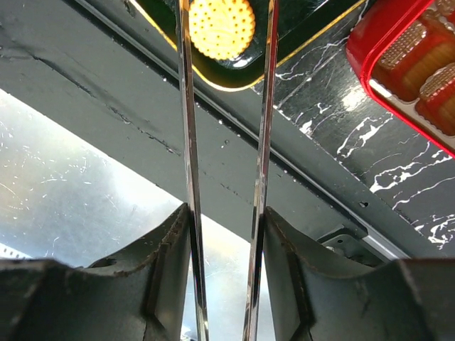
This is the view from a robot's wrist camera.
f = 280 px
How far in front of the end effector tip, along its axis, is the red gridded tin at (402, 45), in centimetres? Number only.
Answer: 11.5
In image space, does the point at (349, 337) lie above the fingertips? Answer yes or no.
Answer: No
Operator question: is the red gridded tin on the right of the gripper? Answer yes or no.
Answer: Yes
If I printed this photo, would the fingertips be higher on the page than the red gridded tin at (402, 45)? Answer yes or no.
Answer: No
